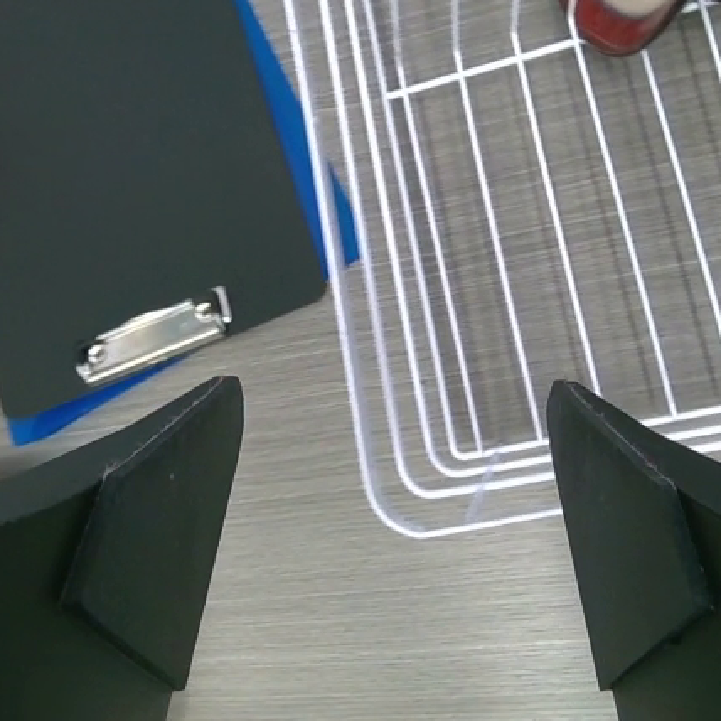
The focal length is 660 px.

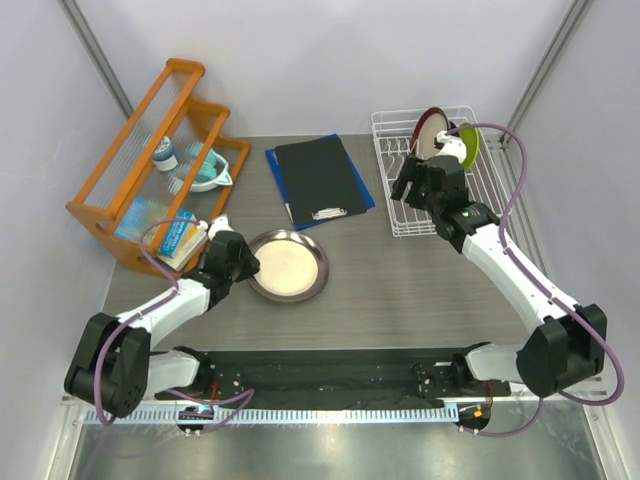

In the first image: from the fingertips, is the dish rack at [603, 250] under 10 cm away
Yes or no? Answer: no
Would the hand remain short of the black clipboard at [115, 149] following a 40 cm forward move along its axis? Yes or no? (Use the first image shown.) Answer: no
